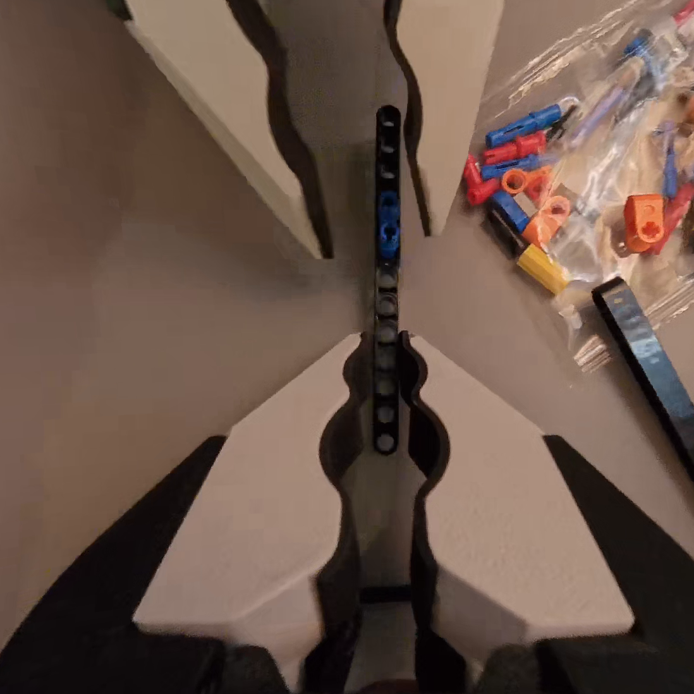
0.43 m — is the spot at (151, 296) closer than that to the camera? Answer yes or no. Yes
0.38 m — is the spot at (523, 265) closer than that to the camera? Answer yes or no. Yes
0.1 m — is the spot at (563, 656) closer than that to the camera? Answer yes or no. Yes
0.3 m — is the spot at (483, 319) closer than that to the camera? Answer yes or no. Yes
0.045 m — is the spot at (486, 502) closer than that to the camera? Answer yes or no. No
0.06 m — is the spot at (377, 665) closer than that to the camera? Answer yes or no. No
